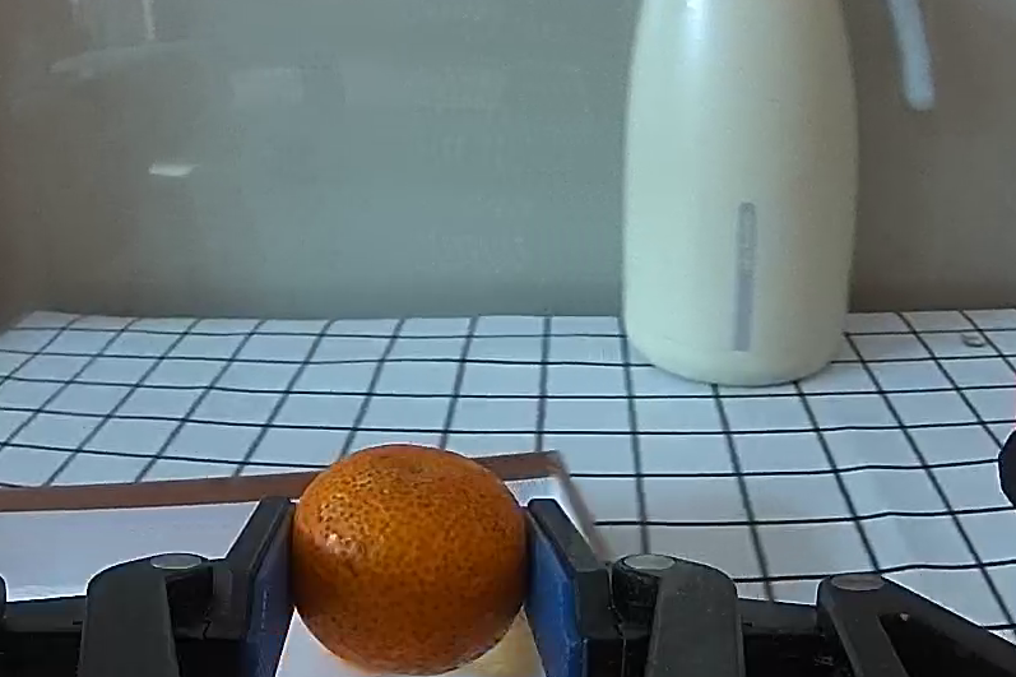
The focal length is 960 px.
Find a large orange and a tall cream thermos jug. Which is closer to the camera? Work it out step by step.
Large orange: pixel (408, 541), depth ≈ 12.9 cm
Tall cream thermos jug: pixel (741, 115), depth ≈ 45.5 cm
Compare the depths: 12.9 < 45.5
Closer to the camera: large orange
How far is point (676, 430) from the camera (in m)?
0.466
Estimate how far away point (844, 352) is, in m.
0.529
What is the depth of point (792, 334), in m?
0.486
